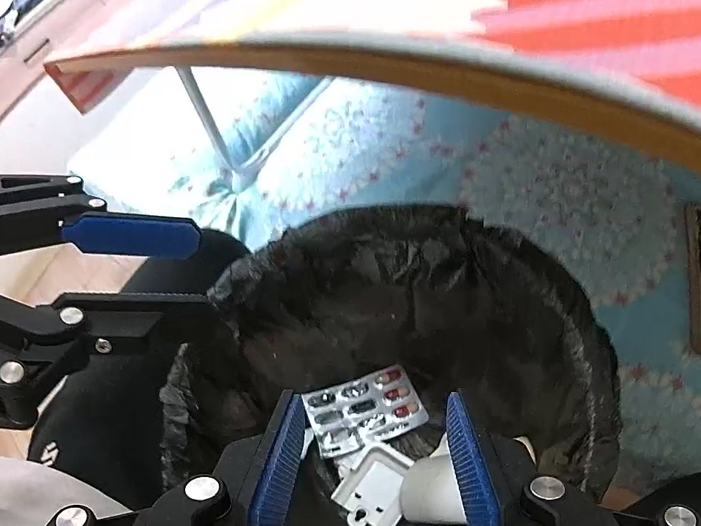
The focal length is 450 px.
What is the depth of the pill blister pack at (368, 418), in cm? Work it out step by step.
Actual size ≈ 5.4 cm
Endpoints: (355, 379), (376, 441)
Size in the image = √((376 − 355)² + (441 − 379)²) = 65 px
Depth = focal length × actual size ÷ size in the image = 450 × 5.4 ÷ 65 = 37.4 cm
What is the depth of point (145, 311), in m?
0.13
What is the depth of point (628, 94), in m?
0.11
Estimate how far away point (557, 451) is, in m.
0.21
